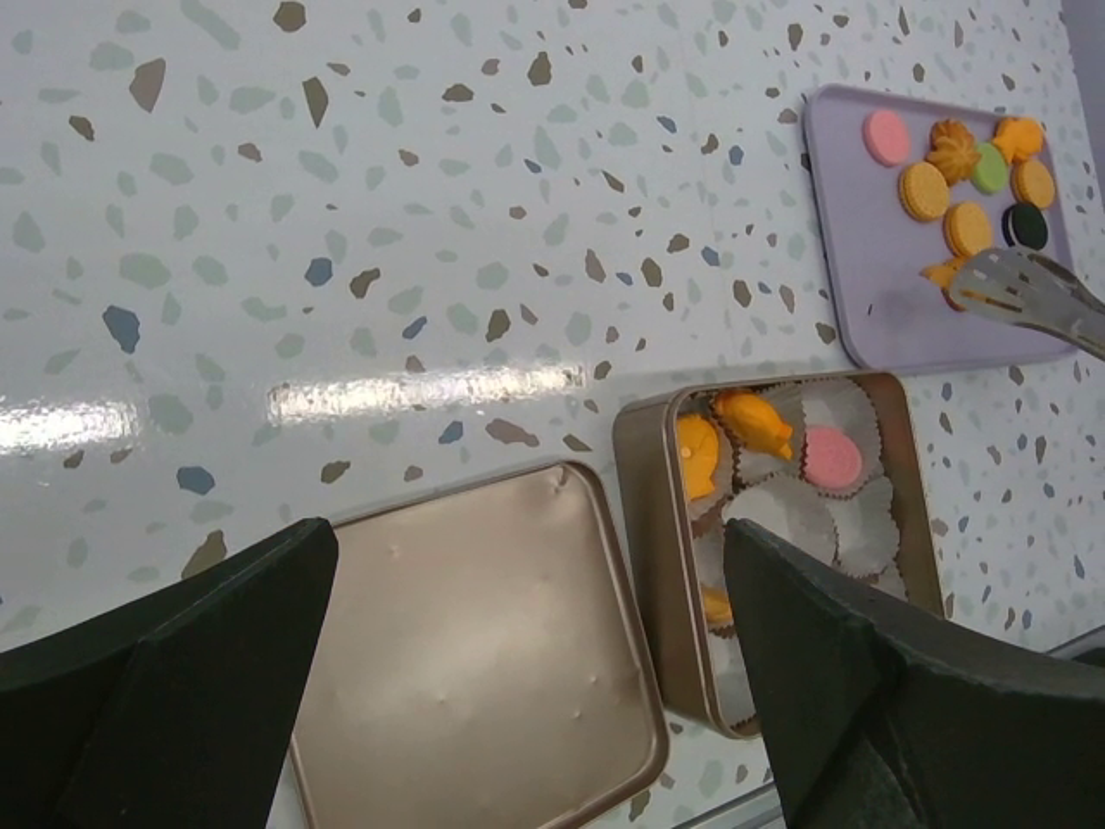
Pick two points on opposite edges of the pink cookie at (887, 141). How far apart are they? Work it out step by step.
Physical span: about 4.5 cm
Edge pixels: (877, 110), (895, 165)
Span in pixels = sqrt((895 - 877)^2 + (165 - 110)^2) = 58 px
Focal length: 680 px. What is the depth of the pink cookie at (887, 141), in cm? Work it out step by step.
Distance from the camera = focal length * physical span / span in pixels = 680 * 4.5 / 58 = 52.8 cm
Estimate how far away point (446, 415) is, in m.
0.350
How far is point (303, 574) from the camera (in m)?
0.128
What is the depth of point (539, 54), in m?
0.403
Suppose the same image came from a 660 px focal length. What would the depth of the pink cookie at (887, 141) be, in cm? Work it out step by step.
Distance from the camera = focal length * physical span / span in pixels = 660 * 4.5 / 58 = 51.2 cm
